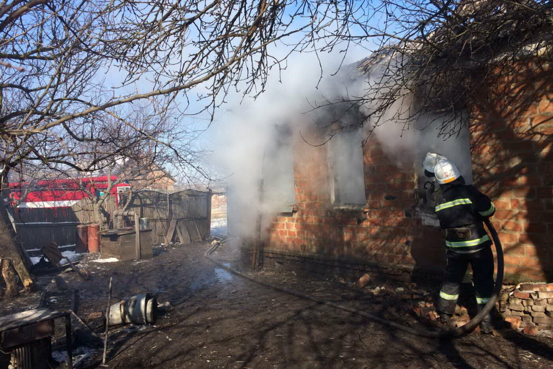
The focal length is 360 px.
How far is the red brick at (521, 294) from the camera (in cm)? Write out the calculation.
Edges: (512, 292), (531, 297)
Real size ≈ 23.4 cm
Size in pixels = √((531 - 512)² + (297 - 292)²) = 20 px
Distance from the camera = focal length · real size / size in pixels = 360 · 23.4 / 20 = 421.2 cm
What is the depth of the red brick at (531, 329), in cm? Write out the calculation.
Edges: (522, 330), (539, 330)
Real size ≈ 19.3 cm
Size in pixels = 539 - 522 = 17 px
Distance from the camera = focal length · real size / size in pixels = 360 · 19.3 / 17 = 408.7 cm
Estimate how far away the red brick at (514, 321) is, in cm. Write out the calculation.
Edges: (504, 320), (521, 320)
Real size ≈ 20.7 cm
Size in pixels = 521 - 504 = 17 px
Distance from the camera = focal length · real size / size in pixels = 360 · 20.7 / 17 = 438.4 cm
